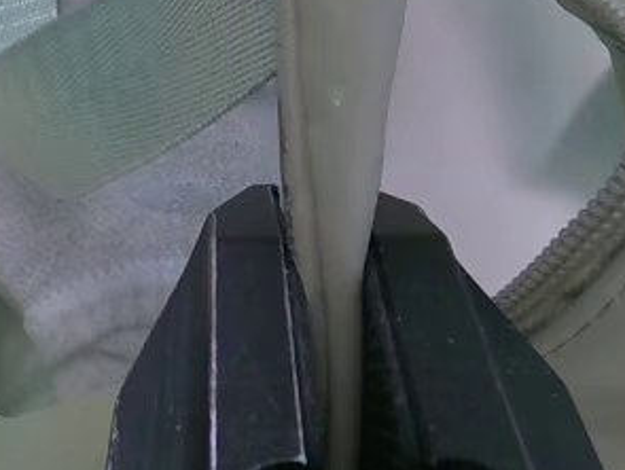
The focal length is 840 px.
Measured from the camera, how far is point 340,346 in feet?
0.23

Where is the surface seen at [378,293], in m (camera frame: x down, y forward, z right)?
(0.005, 0.069, 0.005)

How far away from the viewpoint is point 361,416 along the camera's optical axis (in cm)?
7.1

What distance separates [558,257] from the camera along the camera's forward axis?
0.278 feet

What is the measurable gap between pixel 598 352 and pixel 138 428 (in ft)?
0.16

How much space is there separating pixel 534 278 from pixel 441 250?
0.052 feet

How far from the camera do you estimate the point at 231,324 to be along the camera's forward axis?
6.4cm

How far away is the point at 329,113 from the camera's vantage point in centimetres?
7.4

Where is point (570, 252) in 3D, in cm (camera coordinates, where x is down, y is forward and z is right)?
(0.2, 8.4, 2.5)

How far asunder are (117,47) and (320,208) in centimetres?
5.6

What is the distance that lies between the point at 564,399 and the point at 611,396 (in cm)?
2.8

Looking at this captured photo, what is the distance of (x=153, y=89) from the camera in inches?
4.58

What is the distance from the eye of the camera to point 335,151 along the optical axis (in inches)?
2.90

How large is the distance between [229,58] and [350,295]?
0.179 feet

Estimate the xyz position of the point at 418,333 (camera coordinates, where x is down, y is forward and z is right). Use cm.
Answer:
(0.7, 6.6, 0.8)

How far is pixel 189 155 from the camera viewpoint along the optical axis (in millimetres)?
123

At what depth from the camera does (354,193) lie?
7.3 cm
